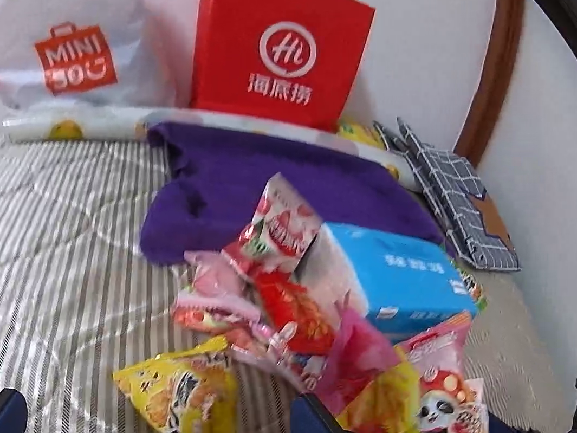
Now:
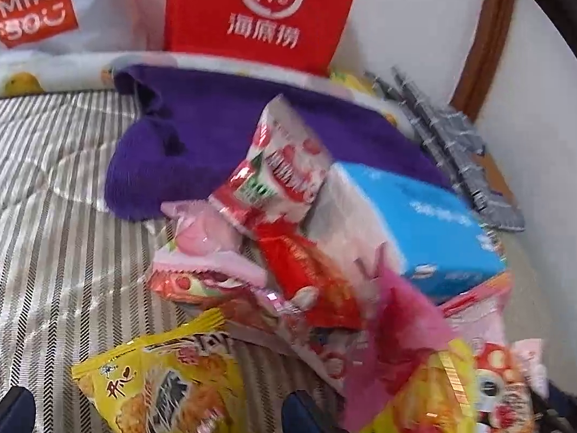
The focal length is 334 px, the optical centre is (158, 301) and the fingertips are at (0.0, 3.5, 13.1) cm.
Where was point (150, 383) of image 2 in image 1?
[173, 381]
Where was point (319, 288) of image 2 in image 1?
[300, 324]
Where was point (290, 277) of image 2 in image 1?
[279, 315]
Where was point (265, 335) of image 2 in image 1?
[257, 358]
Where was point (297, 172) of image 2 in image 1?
[290, 233]
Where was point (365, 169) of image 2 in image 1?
[349, 228]
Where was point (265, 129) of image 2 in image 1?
[266, 200]
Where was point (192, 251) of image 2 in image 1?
[206, 293]
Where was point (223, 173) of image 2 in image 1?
[233, 231]
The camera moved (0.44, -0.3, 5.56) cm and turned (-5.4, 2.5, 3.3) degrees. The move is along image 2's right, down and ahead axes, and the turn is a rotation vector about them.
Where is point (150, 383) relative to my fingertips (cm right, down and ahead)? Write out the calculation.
Same point in image 1: (173, 381)
Lens distortion: small
Without the rotation = (173, 381) rotated by (5.4, -2.5, -3.3) degrees = (162, 348)
Disparity in y = 348 - 383 = -35 px
Pixels from centre = 348 - 301 = 47 px
Depth = (focal length · move down - pixels from centre · move ahead) / disparity = (334 · (-0.3) - 47 · 5.56) / (-35) = (-100.2 - 261.32) / (-35) = -361.52 / (-35) = 10.3 cm
Right of the camera = (x - centre x) · depth / focal length = (150 - 158) · 10.3 / 334 = -0.2 cm
Down from the camera = (y - centre y) · depth / focal length = (383 - 301) · 10.3 / 334 = 2.5 cm
Offset = (right, down, depth) - fingertips = (-0.2, 2.5, 10.3) - (0.0, 3.5, 13.1) = (-0.2, -1.0, -2.8) cm
If I closed now, would that point be between the fingertips? maybe
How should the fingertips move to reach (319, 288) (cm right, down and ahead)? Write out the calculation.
Same point in image 1: (300, 324)
Lens distortion: large, but it has little effect on this depth
Without the rotation = (300, 324) rotated by (5.4, -2.5, -3.3) degrees = (283, 285)
Disparity in x = 283 - 319 = -36 px
Pixels from centre = 283 - 158 = 125 px
Depth = (focal length · move right - pixels from centre · move ahead) / disparity = (334 · 0.44 - 125 · 5.56) / (-36) = (146.96 - 695) / (-36) = -548.04 / (-36) = 15.2 cm
Right of the camera ≈ 8.0 cm
Down from the camera ≈ -0.7 cm
Offset = (right, down, depth) - fingertips = (8.0, -0.7, 15.2) - (0.0, 3.5, 13.1) = (8.0, -4.2, 2.1) cm
If I closed now, would that point be between the fingertips? no
